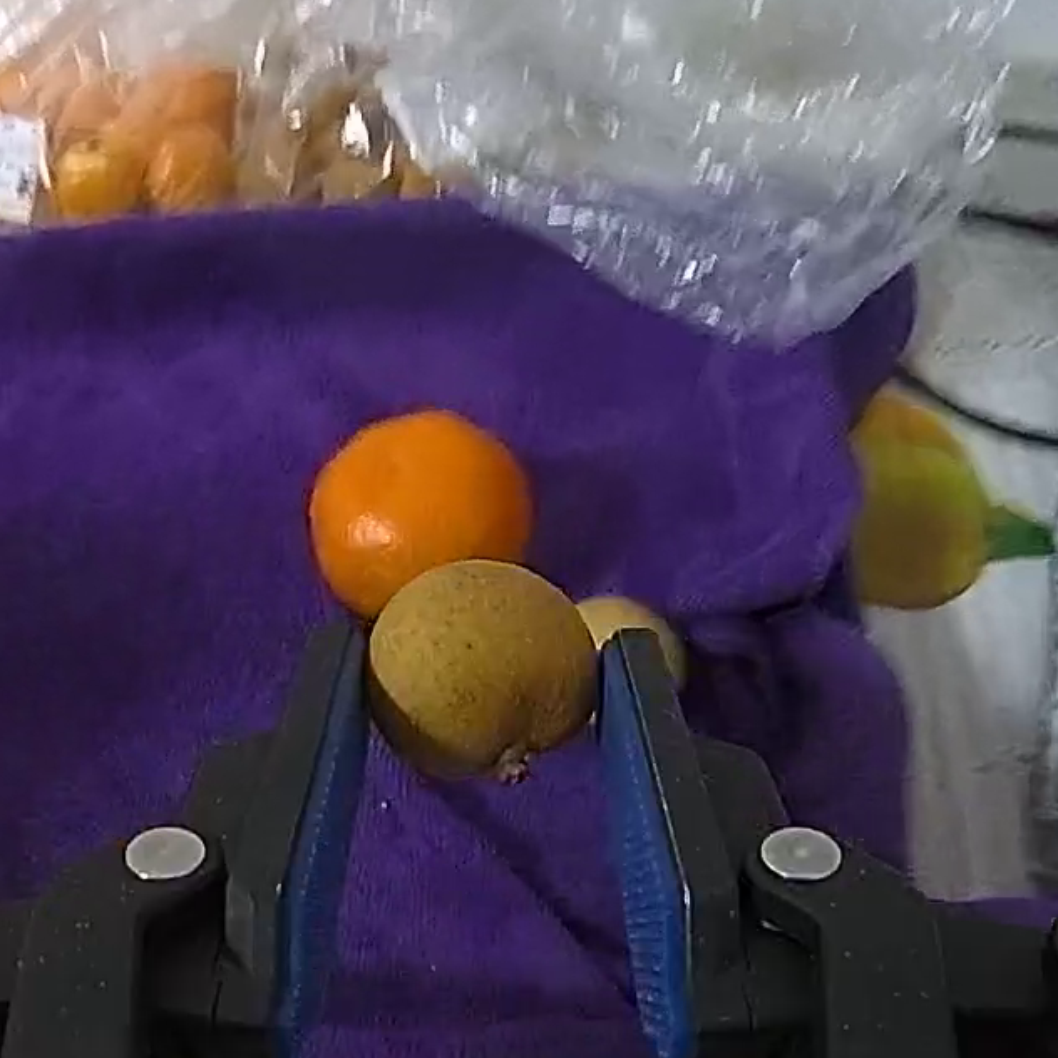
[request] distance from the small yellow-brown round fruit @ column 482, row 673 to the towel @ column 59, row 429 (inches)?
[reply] Roughly 7.6 inches.
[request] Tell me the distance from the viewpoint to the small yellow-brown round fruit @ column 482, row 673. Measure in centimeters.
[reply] 10.9 centimeters or so.
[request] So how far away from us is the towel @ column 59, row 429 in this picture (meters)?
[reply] Around 0.264 meters.
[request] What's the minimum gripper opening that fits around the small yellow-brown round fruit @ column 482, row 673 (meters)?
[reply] 0.025 meters, roughly.
